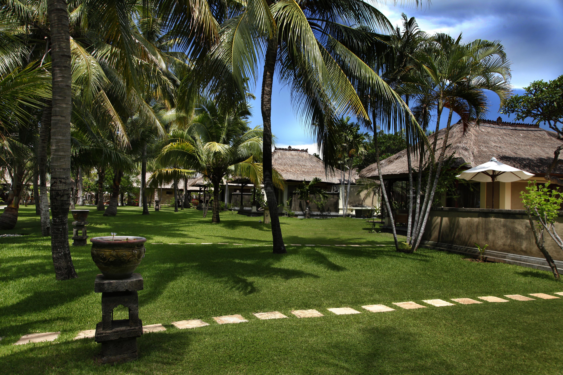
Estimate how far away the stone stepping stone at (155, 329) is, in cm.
375.0
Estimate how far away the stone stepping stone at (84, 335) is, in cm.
355.3
